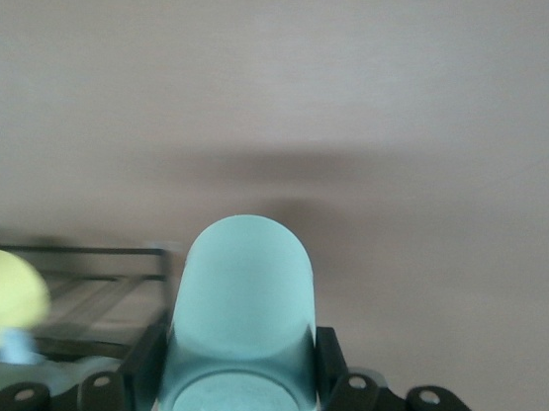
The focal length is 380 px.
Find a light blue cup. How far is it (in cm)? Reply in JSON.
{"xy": [238, 377], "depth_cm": 12.2}
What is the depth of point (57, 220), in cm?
38.5
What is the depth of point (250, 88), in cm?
33.2
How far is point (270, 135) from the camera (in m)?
0.34
